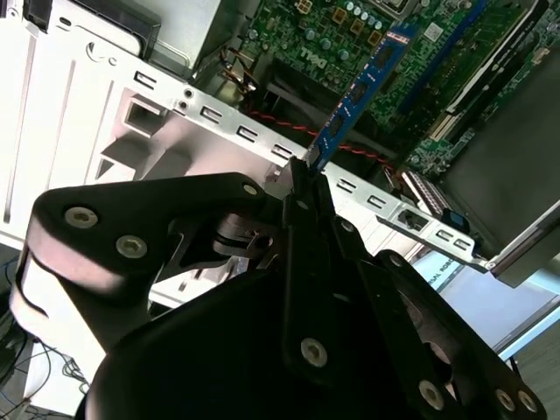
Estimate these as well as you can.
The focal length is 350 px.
How far into the scene is the spot at pixel (221, 299), counting from the camera (cm)?
=> ~7.7 cm
For this photo, is the spot at pixel (460, 26) or the spot at pixel (366, 75) closer to the camera?
=> the spot at pixel (366, 75)
The spot at pixel (532, 192) is how far from the camera (cm)?
=> ~26.1 cm
For this image, determine the depth of the spot at pixel (263, 233). (Unit: cm)
=> ~11.6 cm
Estimate how far from the lens the spot at pixel (433, 284) is. (Unit: cm)
=> ~42.4 cm
Any idea how far the spot at pixel (221, 299) is from the spot at pixel (122, 164) (cm)?
=> ~31.2 cm
Work out how far the spot at pixel (122, 164) is from the camera's viewpoint. (Unit: cm)
=> ~34.6 cm
